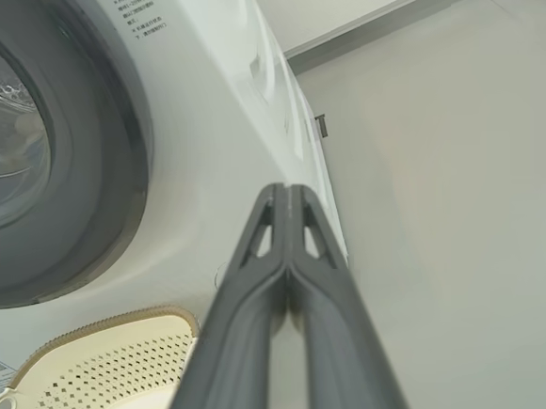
How far is point (x=460, y=397) from me, looking through this camera? Answer in a sentence.
It's 46.6 centimeters away.
Please give distance of point (x=32, y=128) from point (x=460, y=397). Tell me briefly.
~47.9 centimeters
checking depth order, point (x=240, y=10) or point (x=162, y=202) nearer the camera? Answer in a sentence.
The nearer one is point (x=162, y=202).
Estimate the camera's range to point (x=447, y=369). Tell me briefly.
Maybe 48.8 centimeters.
